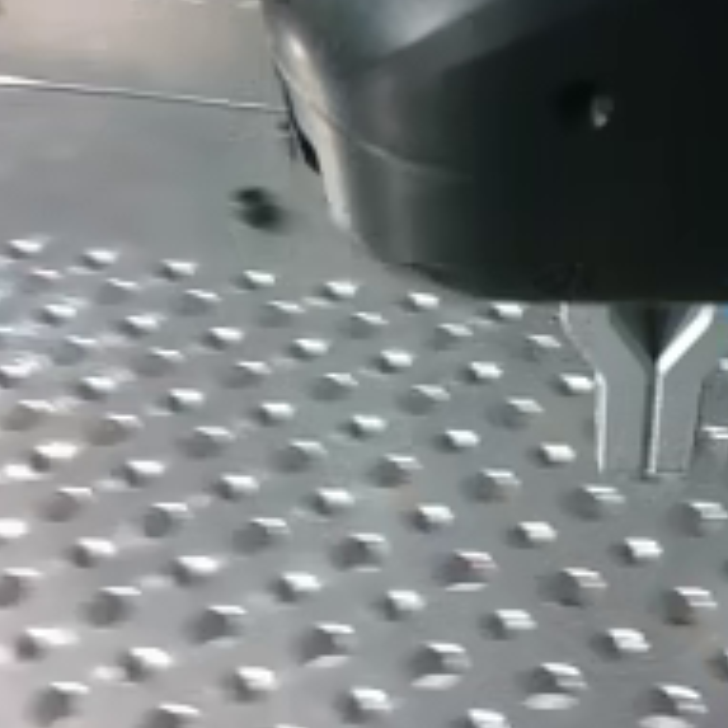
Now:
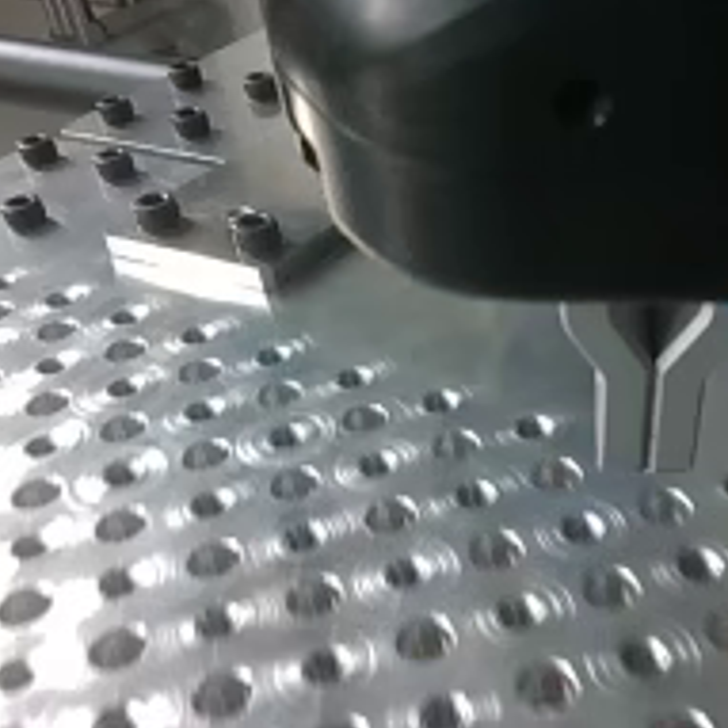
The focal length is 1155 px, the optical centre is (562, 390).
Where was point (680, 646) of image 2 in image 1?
[117, 379]
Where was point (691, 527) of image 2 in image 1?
[133, 304]
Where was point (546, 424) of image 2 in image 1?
[34, 248]
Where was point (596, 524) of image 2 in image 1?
[66, 312]
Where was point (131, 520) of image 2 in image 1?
out of view
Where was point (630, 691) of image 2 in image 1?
[81, 412]
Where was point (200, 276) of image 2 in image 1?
out of view
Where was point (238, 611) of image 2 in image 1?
out of view
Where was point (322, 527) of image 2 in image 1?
out of view
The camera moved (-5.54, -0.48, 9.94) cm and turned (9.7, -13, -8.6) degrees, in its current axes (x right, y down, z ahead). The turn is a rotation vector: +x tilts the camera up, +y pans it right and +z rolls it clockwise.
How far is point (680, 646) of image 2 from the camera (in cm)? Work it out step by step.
Same point in image 1: (117, 379)
Lens distortion: small
Corrected for the turn = (117, 379) rotated by (-9.7, 13, 8.6) degrees = (387, 527)
Shift in x = 387 - 680 = -293 px
Pixels from centre = 387 - 562 = -175 px
Depth = (focal length · move right - pixels from centre · move ahead) / shift = (1155 · (-5.54) - (-175) · 9.94) / (-293) = (-6398.7 - (-1739.5)) / (-293) = -4659.2 / (-293) = 15.9 cm
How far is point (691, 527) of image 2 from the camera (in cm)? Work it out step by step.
Same point in image 1: (133, 304)
Lens distortion: small
Corrected for the turn = (133, 304) rotated by (-9.7, 13, 8.6) degrees = (415, 459)
Shift in x = 415 - 691 = -276 px
Pixels from centre = 415 - 562 = -147 px
Depth = (focal length · move right - pixels from centre · move ahead) / shift = (1155 · (-5.54) - (-147) · 9.94) / (-276) = (-6398.7 - (-1461.18)) / (-276) = -4937.52 / (-276) = 17.9 cm
